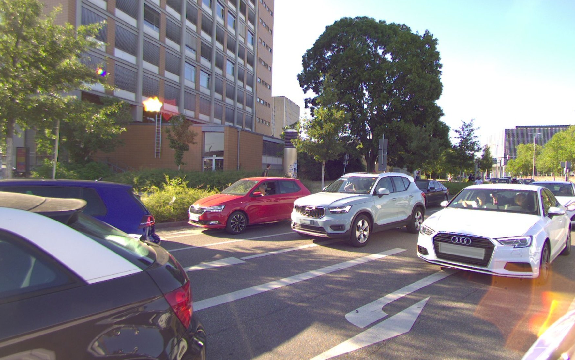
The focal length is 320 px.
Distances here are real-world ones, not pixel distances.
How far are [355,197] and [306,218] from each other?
47.9 inches

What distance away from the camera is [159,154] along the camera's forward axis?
1122 inches

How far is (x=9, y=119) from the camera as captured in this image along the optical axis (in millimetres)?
7958

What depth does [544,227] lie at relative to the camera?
15.4 feet

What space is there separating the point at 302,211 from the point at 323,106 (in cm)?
844

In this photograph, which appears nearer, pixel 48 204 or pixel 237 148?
pixel 48 204

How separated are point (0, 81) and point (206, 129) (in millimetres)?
20330

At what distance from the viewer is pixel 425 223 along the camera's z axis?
18.1 feet

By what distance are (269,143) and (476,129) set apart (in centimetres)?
2082

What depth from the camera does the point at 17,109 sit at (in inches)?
289

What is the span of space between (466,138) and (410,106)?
246 inches

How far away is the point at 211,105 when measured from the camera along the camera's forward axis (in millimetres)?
45862

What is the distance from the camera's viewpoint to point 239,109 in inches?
2131

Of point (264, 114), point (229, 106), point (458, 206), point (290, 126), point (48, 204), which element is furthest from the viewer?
point (264, 114)

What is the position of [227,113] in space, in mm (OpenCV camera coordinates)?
(-9290, -9911, 50469)

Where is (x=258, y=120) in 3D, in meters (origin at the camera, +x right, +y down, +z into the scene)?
(-5.39, -10.85, 61.46)

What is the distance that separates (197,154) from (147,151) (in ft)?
16.2

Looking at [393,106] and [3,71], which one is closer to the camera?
[3,71]

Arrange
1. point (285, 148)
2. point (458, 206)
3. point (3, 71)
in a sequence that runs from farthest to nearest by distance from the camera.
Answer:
point (285, 148), point (3, 71), point (458, 206)

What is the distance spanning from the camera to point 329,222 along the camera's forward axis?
6.85 metres

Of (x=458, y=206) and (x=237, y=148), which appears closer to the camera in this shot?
(x=458, y=206)

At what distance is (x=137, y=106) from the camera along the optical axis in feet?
108

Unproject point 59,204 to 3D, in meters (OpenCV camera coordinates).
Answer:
(-1.21, 0.13, 1.74)
